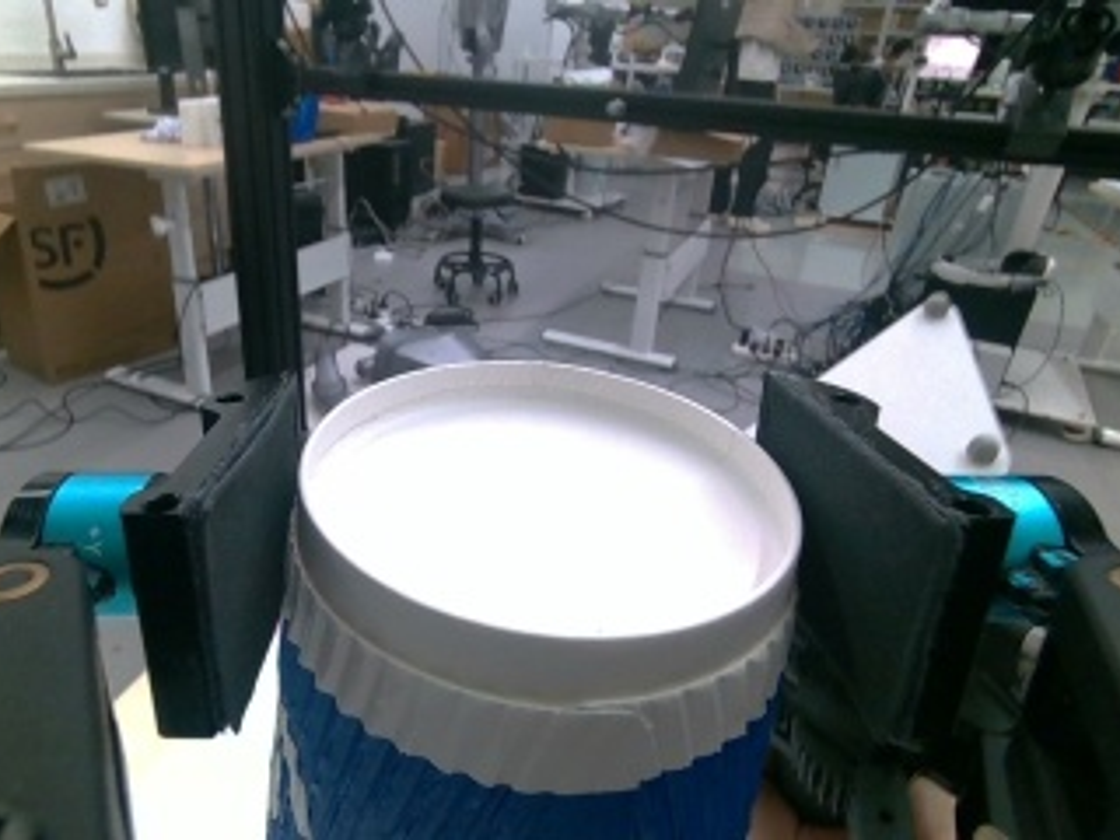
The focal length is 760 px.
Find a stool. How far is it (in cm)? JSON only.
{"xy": [474, 264], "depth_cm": 319.9}
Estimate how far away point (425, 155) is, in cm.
421.0
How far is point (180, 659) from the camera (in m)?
0.07
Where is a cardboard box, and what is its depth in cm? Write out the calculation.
Position in the image: (68, 253)
Opposite edges: (41, 168), (79, 371)
Apparent span = √((79 - 41)² + (371 - 168)²) = 207 px
Actual span ≈ 62.8 cm
Distance = focal length · actual span / apparent span = 760 · 62.8 / 207 = 230.6 cm
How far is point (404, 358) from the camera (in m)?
2.17
